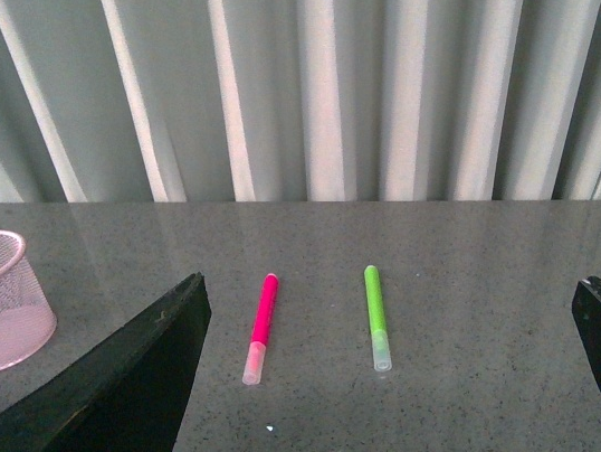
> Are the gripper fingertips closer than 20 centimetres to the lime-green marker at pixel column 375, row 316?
No.
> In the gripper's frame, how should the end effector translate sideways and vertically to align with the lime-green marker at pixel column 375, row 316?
2.0 centimetres right; 26.5 centimetres down.
